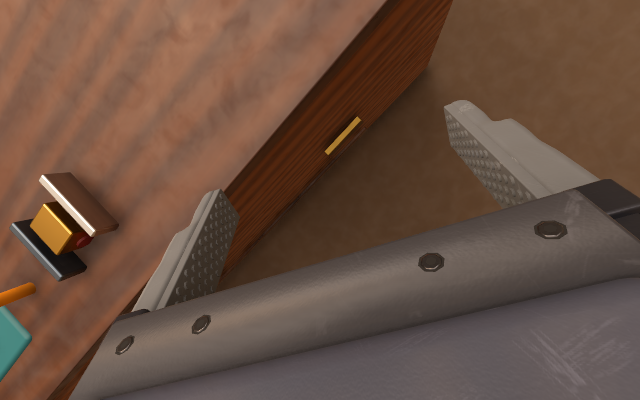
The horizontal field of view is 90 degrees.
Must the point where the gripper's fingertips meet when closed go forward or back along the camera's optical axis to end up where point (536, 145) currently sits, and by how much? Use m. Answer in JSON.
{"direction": "back", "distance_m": 0.061}

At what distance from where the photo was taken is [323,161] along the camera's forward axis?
2.835ft

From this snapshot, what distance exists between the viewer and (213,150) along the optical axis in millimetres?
335

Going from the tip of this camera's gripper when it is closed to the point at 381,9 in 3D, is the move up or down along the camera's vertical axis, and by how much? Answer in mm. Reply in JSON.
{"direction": "up", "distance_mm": 151}

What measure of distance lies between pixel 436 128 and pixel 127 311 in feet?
3.115

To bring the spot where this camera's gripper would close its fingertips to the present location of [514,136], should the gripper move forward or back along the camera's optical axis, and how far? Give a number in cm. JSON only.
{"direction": "back", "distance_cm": 5.4}

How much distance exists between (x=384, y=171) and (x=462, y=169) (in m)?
0.246

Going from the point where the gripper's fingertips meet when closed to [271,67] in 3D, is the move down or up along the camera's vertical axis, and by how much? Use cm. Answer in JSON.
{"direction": "up", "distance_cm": 11.1}

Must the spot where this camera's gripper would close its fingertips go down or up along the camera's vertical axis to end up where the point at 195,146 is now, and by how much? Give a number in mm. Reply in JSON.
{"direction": "up", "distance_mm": 41}

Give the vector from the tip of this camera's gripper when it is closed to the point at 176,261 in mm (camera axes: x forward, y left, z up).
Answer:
(-36, 59, -39)

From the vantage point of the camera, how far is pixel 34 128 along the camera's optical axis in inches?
15.11

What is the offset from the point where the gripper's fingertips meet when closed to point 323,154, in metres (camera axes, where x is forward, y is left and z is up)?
(0.614, -0.003, 0.094)

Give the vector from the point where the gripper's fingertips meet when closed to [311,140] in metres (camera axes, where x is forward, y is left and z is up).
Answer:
(0.391, 0.020, 0.086)

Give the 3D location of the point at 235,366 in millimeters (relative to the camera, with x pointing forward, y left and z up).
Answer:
(60, 16, -31)

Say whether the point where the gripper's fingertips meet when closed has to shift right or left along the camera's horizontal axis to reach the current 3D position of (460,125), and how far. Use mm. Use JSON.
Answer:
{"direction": "right", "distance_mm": 49}

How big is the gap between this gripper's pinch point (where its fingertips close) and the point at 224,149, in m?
0.208

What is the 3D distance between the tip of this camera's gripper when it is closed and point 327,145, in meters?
0.568

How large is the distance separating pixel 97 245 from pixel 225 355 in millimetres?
417

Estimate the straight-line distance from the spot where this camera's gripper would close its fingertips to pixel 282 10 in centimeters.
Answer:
21.6

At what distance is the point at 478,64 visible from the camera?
3.180 ft
